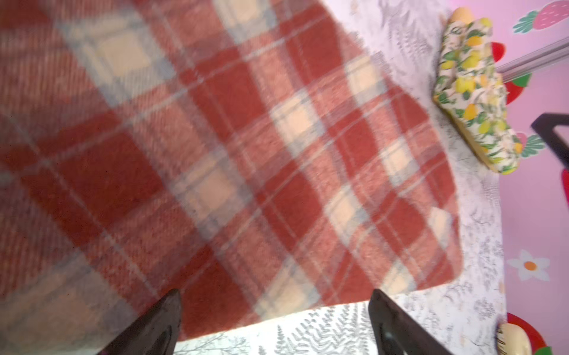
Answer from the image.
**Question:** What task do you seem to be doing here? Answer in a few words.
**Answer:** Handling or folding a cloth

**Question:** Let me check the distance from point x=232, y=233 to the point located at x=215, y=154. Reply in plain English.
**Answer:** Straight line: 5.1 cm.

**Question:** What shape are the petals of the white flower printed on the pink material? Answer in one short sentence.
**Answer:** The petals are rounded ovals.

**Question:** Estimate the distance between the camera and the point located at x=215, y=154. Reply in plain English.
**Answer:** 13.5 cm or so.

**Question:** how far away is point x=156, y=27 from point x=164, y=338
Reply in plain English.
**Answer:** I get 16.1 cm.

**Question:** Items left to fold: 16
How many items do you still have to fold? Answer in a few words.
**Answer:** 16 items

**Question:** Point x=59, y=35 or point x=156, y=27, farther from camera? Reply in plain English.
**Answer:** Probably point x=156, y=27.

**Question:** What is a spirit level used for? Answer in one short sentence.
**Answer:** It is used to check whether a surface is perfectly horizontal or vertical.

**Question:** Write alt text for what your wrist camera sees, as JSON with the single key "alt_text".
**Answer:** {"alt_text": "A red and cream plaid cloth lying on a pale patterned surface, with dark gripper tips at the edge of the view."}

